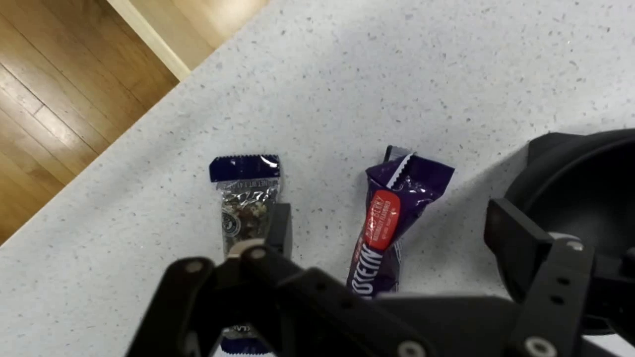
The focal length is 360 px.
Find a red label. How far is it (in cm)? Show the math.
Pixel: (382, 216)
Opposite edges: (373, 247), (390, 192)
Apparent size = sqrt((390 - 373)^2 + (247 - 192)^2) = 58 px
Real size ≈ 3.7 cm
Distance from the camera = focal length * real size / apparent size = 360 * 3.7 / 58 = 23.0 cm
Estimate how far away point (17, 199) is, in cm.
121.3
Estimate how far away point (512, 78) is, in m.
0.21
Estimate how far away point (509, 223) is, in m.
0.14
